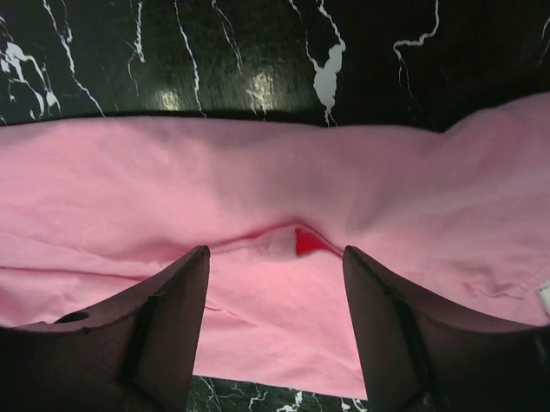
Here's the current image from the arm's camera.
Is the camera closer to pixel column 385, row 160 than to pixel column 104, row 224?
Yes.
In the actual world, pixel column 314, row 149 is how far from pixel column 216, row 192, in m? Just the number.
0.064
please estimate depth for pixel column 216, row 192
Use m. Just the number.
0.194
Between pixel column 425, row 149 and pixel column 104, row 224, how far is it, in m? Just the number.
0.220
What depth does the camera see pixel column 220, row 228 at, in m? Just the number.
0.206
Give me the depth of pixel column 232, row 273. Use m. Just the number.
0.218
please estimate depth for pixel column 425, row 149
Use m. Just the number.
0.143
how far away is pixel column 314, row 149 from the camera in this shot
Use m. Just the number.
0.162
